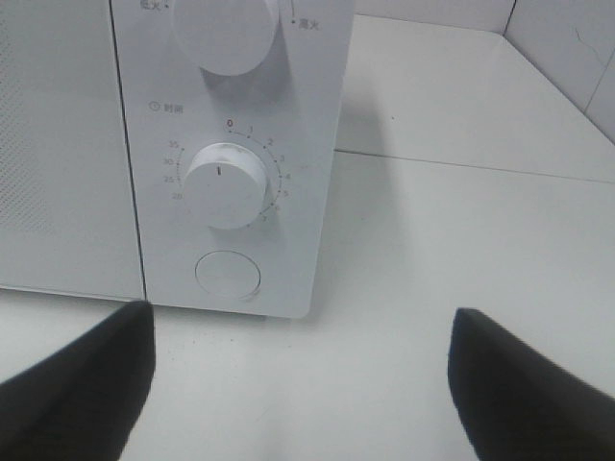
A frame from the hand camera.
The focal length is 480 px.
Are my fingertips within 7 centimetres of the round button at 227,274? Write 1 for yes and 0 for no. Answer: 0
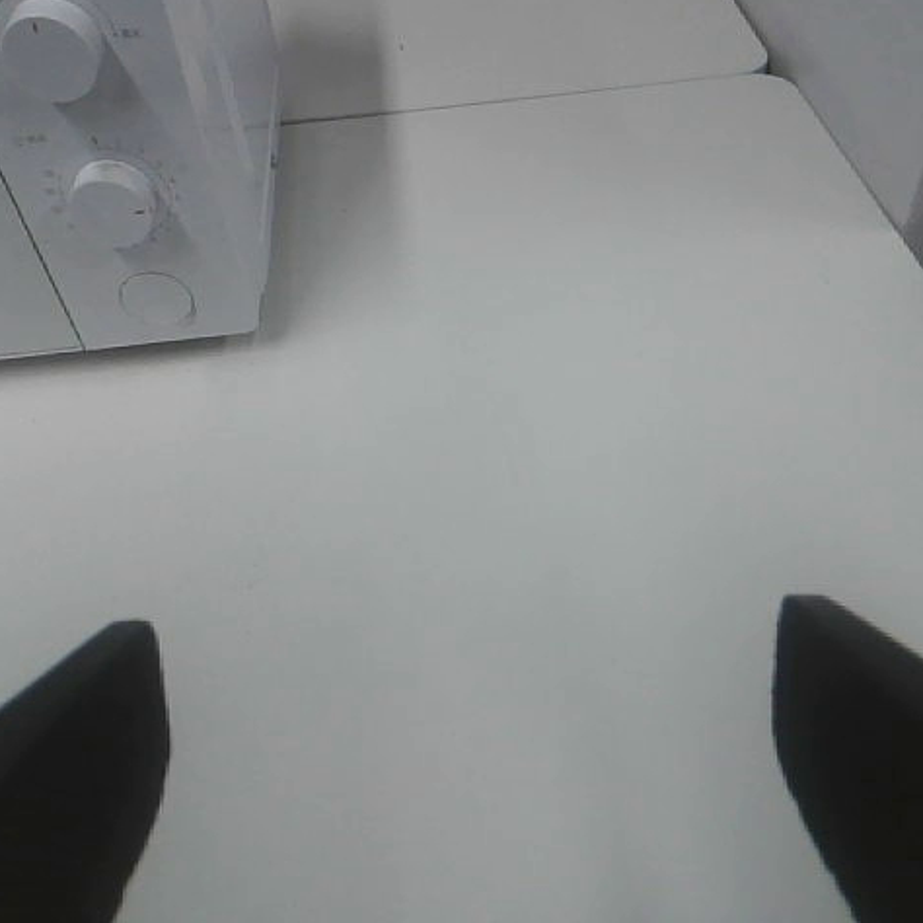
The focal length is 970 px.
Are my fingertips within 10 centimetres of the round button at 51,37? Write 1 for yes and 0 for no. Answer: 0
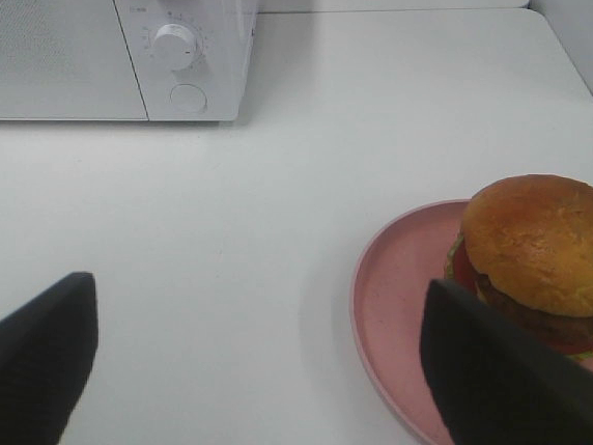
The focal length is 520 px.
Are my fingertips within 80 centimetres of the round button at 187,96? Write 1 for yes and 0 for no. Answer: 1
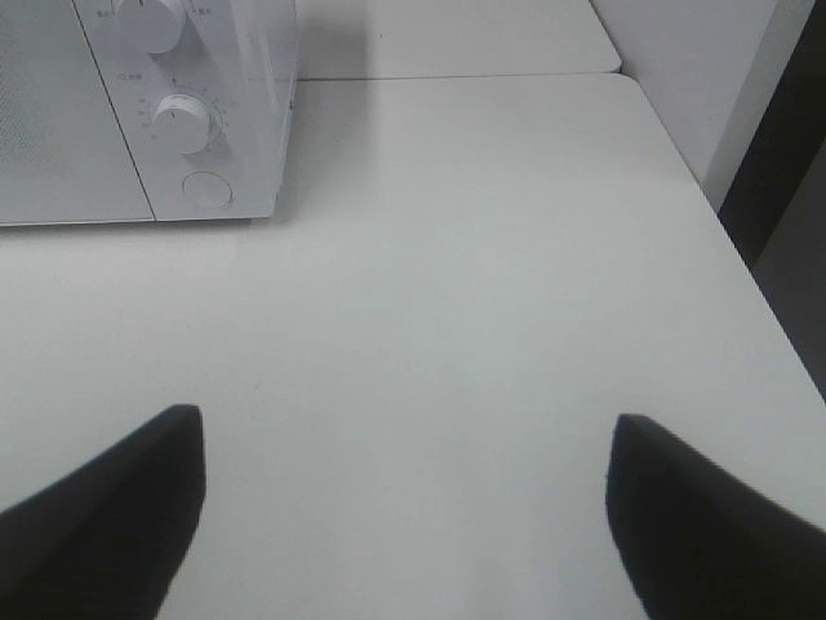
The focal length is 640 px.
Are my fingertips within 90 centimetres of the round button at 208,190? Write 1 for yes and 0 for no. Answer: 1
